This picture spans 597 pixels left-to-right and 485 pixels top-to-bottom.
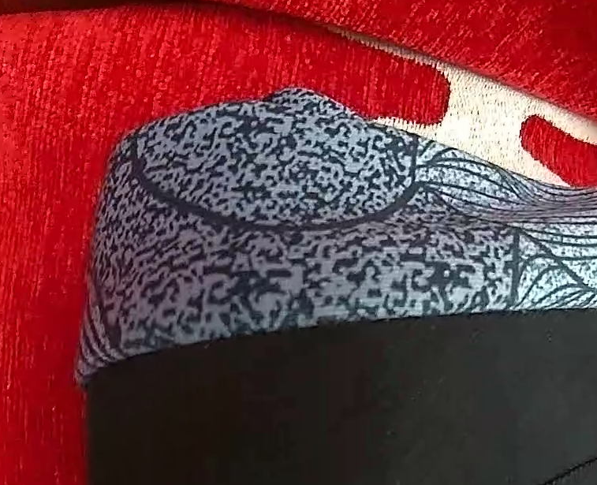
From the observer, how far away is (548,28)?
13.5 cm

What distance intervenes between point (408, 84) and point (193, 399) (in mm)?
136

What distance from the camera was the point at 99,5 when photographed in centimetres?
13.2

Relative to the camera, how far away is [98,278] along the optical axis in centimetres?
8.4

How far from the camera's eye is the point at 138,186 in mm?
85

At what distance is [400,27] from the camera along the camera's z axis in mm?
144

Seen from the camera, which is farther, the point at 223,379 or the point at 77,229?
the point at 77,229

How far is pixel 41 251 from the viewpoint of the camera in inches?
4.73

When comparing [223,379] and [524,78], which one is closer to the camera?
[223,379]

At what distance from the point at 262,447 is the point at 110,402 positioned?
0.029 meters

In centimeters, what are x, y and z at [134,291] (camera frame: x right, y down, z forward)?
(-2.7, 0.7, 7.6)

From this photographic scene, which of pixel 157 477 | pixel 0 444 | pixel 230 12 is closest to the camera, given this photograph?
pixel 157 477

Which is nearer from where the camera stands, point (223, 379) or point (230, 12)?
point (223, 379)

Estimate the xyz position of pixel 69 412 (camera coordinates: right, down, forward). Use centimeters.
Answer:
(-6.1, 3.9, 11.1)

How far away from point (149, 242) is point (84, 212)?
5.9 cm

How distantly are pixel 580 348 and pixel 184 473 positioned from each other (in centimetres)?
8.5

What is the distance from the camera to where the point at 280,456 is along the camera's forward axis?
0.219 feet

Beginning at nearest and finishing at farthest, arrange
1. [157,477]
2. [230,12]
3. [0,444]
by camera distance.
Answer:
[157,477]
[0,444]
[230,12]

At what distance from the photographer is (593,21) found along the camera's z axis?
0.125 metres

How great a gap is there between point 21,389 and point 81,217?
48 mm

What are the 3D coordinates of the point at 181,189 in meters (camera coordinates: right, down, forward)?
(-0.020, -0.010, 0.082)

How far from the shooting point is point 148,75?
0.449ft
